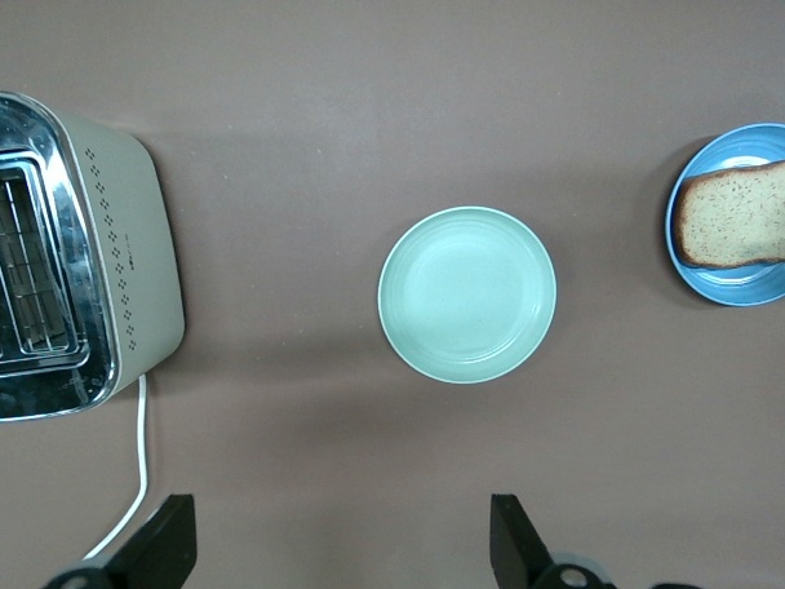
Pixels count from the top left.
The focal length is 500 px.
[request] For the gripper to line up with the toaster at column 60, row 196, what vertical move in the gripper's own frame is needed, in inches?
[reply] 5.2 inches up
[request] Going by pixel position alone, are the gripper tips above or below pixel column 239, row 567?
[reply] above
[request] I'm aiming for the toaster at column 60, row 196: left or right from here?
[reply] left
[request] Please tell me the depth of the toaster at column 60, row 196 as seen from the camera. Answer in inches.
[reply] 14.5 inches
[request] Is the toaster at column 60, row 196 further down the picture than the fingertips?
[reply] no
